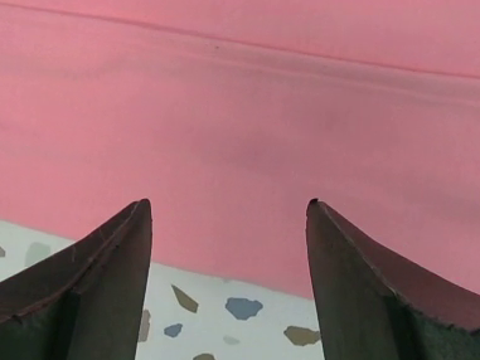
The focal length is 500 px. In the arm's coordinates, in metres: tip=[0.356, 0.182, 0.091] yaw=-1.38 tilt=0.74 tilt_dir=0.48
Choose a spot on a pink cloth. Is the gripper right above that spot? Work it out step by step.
Pink cloth: at (391, 45)
Where the gripper would land: (273, 163)
Offset right in the image ≈ 0.049 m
Offset up in the image ≈ 0.052 m
Image right, in the arm's axes = (cos(yaw), sin(yaw)) = (cos(-1.38), sin(-1.38)) = (0.190, -0.982)
Image up, in the arm's axes = (-sin(yaw), cos(yaw)) = (0.982, 0.190)
Move = offset right × image right + offset up × image up = 0.049 × (0.190, -0.982) + 0.052 × (0.982, 0.190) = (0.060, -0.038) m
Target = tip + move = (0.356, 0.182) + (0.060, -0.038) = (0.416, 0.144) m
Distance to move = √(0.060² + (-0.038)²) = 0.071 m
Lined up (within 0.02 m)? 0.071 ≥ 0.02, so no
